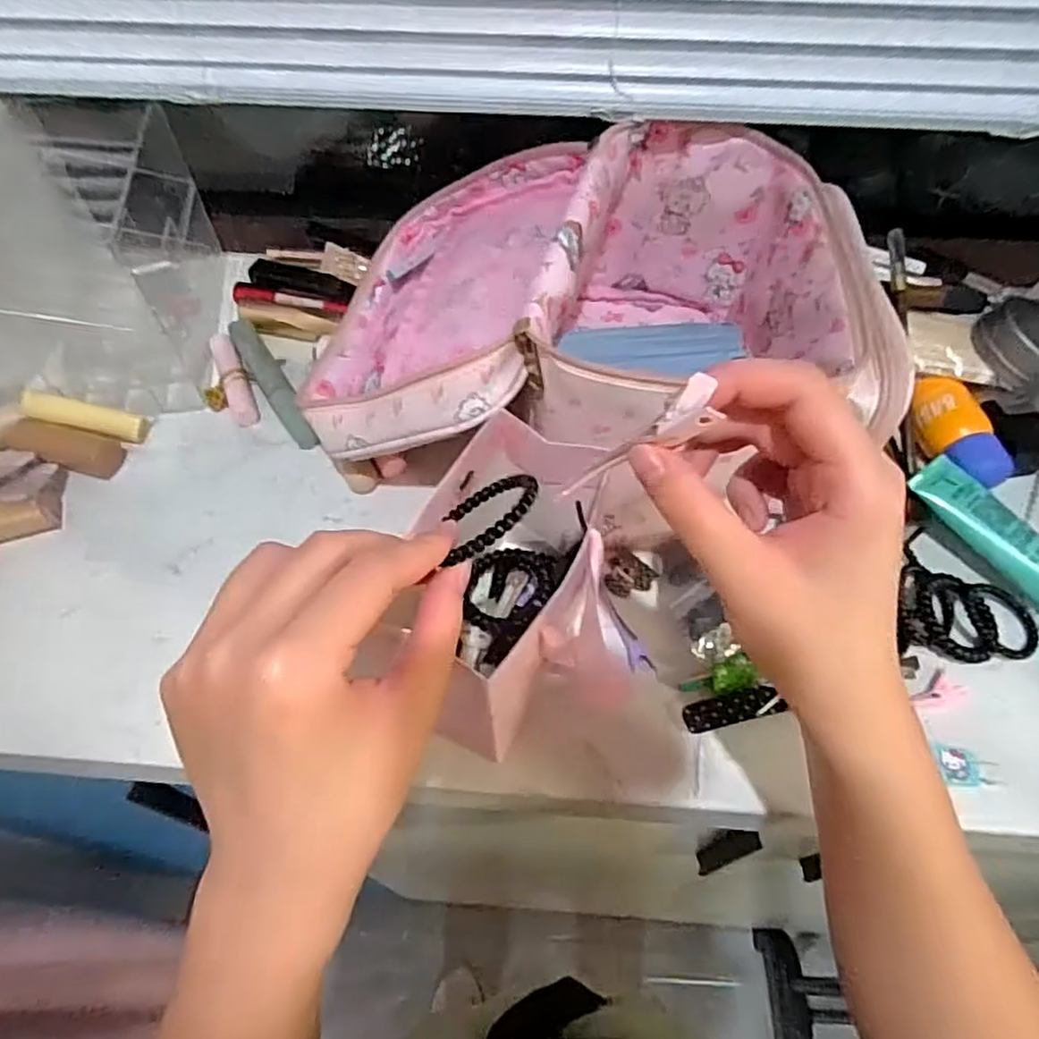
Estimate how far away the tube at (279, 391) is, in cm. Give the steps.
Endpoints: (232, 322), (316, 447)
Physical size ≈ 10.7 cm
Size in the image = √((316 − 232)² + (447 − 322)²) = 151 px
Focal length ≈ 660 px
Distance from the camera = focal length × physical size ÷ size in the image = 660 × 10.7 ÷ 151 = 46.8 cm
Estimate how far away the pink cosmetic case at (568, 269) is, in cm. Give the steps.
Endpoints: (304, 385), (913, 365)
Physical size ≈ 38.6 cm
Size in the image = √((913 − 304)² + (385 − 365)²) = 609 px
Distance from the camera = focal length × physical size ÷ size in the image = 660 × 38.6 ÷ 609 = 41.8 cm
